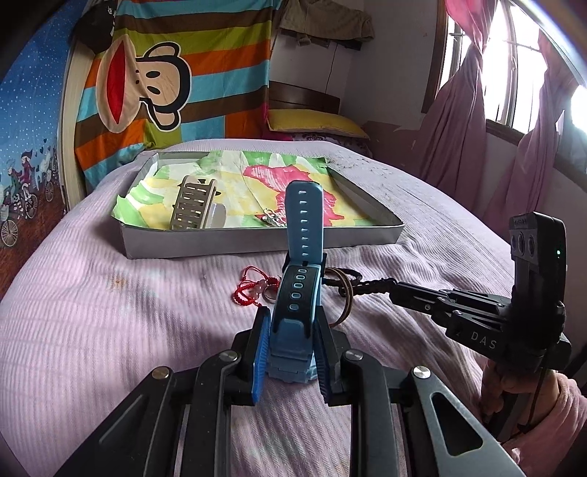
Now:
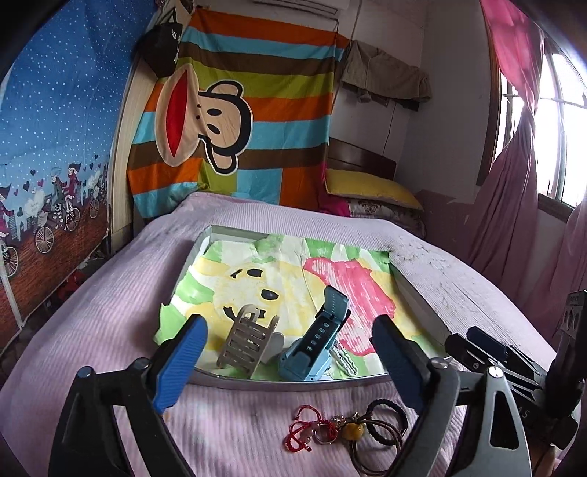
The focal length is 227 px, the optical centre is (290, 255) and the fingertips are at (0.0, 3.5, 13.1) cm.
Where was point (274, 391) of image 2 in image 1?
[220, 256]
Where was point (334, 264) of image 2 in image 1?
[272, 169]
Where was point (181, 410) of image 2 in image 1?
[134, 275]
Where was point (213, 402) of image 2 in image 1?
[164, 269]
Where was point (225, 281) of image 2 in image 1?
[173, 189]
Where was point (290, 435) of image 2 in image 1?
[238, 291]
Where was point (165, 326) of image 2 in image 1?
[121, 208]
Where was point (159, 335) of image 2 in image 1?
[116, 212]
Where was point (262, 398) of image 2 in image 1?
[209, 264]
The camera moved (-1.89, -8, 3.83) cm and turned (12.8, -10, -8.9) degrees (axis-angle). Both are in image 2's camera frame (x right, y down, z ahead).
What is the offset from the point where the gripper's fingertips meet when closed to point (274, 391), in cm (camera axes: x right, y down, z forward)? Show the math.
In image 1: (220, 256)
Lens distortion: too large to triangulate
Depth by eye ~ 17.3 cm
Right of the camera ~ -1.4 cm
Down from the camera ~ 11.9 cm
From the fingertips = (right, down, depth) - fingertips = (-1.4, 11.9, 17.3) - (0.0, 3.5, 13.1) = (-1.4, 8.4, 4.2) cm
If I closed now, would that point be between the fingertips? no
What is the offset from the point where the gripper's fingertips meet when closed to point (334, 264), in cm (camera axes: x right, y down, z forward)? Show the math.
In image 1: (272, 169)
Lens distortion: too large to triangulate
Depth by eye ~ 38.2 cm
Right of the camera ~ 7.6 cm
Down from the camera ~ 1.5 cm
From the fingertips = (right, down, depth) - fingertips = (7.6, 1.5, 38.2) - (0.0, 3.5, 13.1) = (7.6, -2.0, 25.1) cm
If I closed now, would that point be between the fingertips? no
